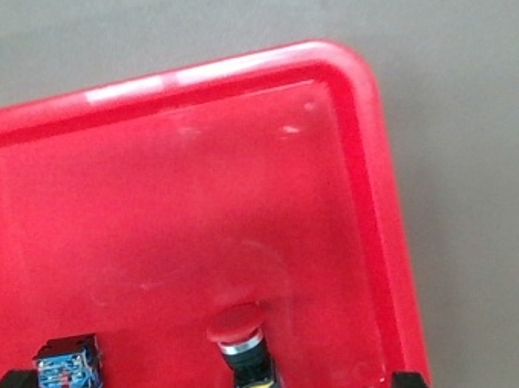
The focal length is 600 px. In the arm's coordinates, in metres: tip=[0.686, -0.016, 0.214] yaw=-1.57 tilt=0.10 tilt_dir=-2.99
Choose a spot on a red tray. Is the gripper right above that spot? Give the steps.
Red tray: pixel (128, 199)
Where the gripper would land: (233, 195)
Gap right in the image ≈ -0.067 m
Gap up in the image ≈ -0.001 m
Image right, in the arm's axes = (cos(yaw), sin(yaw)) = (cos(-1.57), sin(-1.57)) = (0.001, -1.000)
Image up, in the arm's axes = (-sin(yaw), cos(yaw)) = (1.000, 0.001)
Move = gap right * image right + gap up * image up = -0.067 * (0.001, -1.000) + (-0.001) * (1.000, 0.001) = (-0.001, 0.067) m
Target = tip + move = (0.686, -0.016) + (-0.001, 0.067) = (0.685, 0.051) m
Distance to move = sqrt((-0.001)^2 + 0.067^2) = 0.067 m
Lined up (within 0.02 m)? 0.067 >= 0.02, so no
